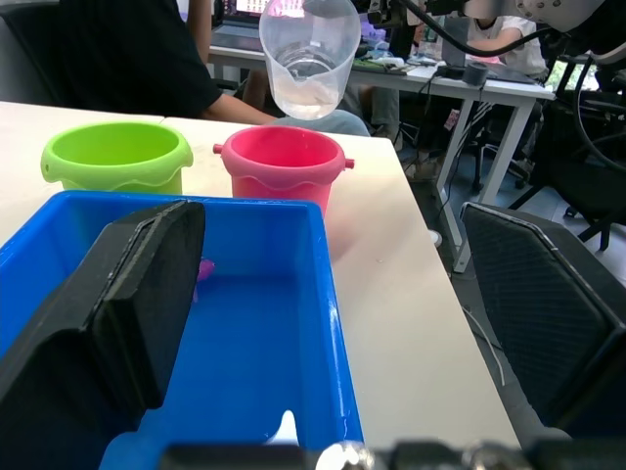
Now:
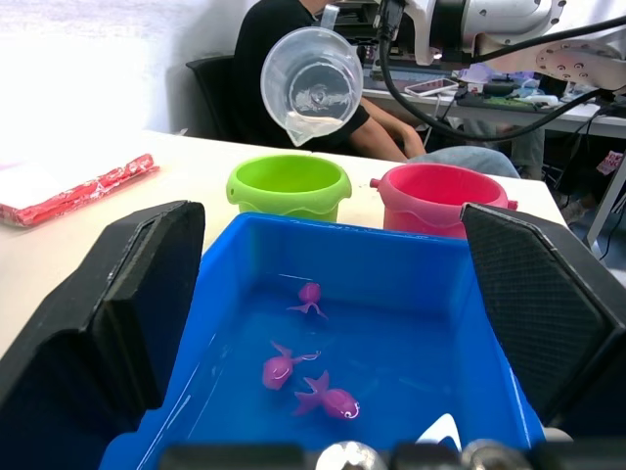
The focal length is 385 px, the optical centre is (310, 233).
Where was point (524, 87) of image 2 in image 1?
[377, 49]
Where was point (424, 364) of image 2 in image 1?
[272, 325]
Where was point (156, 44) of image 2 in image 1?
out of view
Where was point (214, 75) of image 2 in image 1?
[36, 27]
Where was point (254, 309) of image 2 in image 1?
hidden
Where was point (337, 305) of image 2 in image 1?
hidden
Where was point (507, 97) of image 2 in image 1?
[362, 58]
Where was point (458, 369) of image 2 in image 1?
[302, 325]
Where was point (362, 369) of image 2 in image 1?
[210, 341]
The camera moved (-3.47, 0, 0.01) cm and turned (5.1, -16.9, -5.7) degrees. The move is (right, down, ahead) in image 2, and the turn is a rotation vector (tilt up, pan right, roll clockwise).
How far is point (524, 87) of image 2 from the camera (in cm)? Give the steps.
Same point in image 1: (377, 49)
Lens distortion: small
Without the rotation = (377, 49) rotated by (-5.1, 16.9, 5.7) degrees = (517, 86)
Shift in x = 517 - 524 = -7 px, too small to triangulate
Estimated depth ≈ 119.4 cm
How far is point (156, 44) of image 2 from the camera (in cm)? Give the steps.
Same point in image 1: out of view, so can't triangulate
Estimated depth ≈ 83.6 cm
